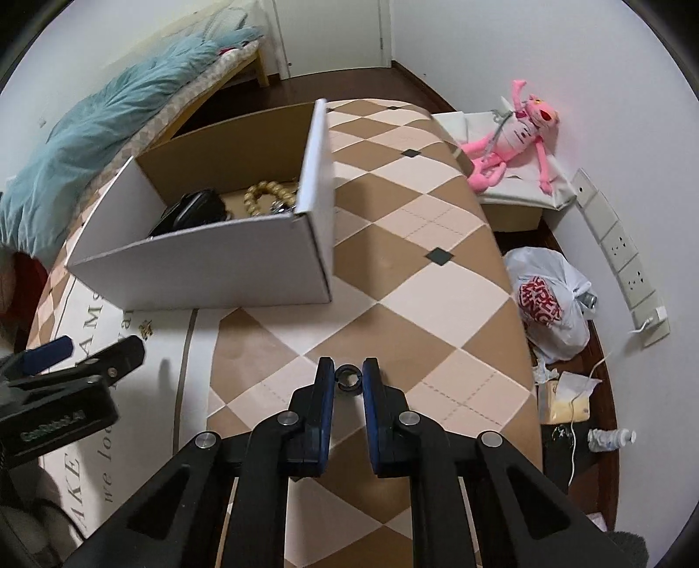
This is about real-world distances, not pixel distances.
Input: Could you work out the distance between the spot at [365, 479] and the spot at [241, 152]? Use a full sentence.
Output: Between the spot at [365, 479] and the spot at [241, 152], the distance is 9.1 in.
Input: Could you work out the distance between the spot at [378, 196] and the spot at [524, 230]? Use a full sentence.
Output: Between the spot at [378, 196] and the spot at [524, 230], the distance is 25.1 in.
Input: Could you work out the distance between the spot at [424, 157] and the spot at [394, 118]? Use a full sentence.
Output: Between the spot at [424, 157] and the spot at [394, 118], the distance is 3.7 in.
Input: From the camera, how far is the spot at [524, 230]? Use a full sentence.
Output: The estimated depth of the spot at [524, 230] from the camera is 24.1 in.
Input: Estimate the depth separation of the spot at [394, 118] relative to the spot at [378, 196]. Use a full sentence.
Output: From the camera, the spot at [394, 118] is more distant than the spot at [378, 196] by 2.6 in.
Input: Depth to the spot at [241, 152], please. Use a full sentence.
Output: The z-distance from the camera to the spot at [241, 152] is 7.0 in.
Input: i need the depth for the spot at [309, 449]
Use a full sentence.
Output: Seen from the camera, the spot at [309, 449] lies at a depth of 2.6 in.
